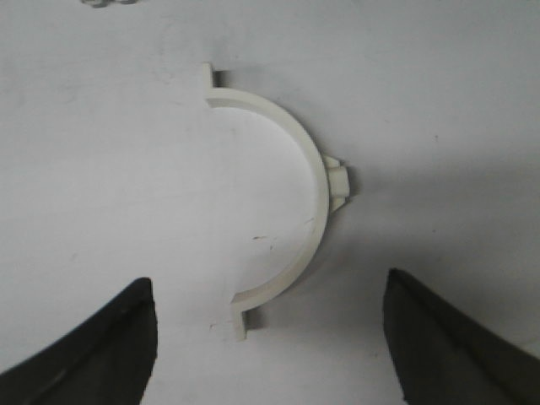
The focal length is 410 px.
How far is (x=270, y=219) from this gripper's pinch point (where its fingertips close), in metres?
0.132

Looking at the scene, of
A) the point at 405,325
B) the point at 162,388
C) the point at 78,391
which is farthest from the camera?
the point at 162,388

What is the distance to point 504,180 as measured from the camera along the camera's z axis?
24.6 cm

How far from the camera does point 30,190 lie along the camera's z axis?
25.1 centimetres

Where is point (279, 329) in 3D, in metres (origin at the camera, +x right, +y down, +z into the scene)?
(0.007, 0.080, 0.245)

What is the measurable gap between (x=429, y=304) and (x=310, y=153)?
0.479 ft

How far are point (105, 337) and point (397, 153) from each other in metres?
0.205

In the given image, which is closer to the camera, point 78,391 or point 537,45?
point 78,391

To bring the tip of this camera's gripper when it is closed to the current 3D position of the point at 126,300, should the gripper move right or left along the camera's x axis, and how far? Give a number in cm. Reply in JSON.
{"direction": "left", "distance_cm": 3.6}

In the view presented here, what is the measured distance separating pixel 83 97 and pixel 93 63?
21mm

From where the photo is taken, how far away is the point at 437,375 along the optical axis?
8.5cm

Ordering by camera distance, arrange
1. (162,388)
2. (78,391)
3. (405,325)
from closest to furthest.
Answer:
(78,391) → (405,325) → (162,388)

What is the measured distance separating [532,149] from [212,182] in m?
0.190

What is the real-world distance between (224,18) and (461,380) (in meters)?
0.235

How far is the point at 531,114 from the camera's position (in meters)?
0.247

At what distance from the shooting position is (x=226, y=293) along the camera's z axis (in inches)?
9.69

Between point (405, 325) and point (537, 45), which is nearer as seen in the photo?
point (405, 325)

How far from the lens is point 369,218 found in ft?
0.809

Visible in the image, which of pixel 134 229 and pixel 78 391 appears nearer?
pixel 78 391

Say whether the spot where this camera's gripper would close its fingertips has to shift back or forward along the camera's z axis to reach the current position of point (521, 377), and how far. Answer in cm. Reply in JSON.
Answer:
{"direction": "back", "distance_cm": 5.1}

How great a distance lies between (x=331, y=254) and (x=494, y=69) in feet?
0.480

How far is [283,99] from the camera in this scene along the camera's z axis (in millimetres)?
251

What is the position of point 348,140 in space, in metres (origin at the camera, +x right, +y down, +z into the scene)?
(0.048, -0.031, 0.249)

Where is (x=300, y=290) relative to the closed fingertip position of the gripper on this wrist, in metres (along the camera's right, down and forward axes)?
(0.017, 0.026, 0.129)

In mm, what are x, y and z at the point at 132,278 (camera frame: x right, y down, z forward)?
(-80, 51, 248)

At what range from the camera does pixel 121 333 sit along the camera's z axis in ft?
0.292

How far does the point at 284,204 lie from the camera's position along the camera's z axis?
0.248 metres
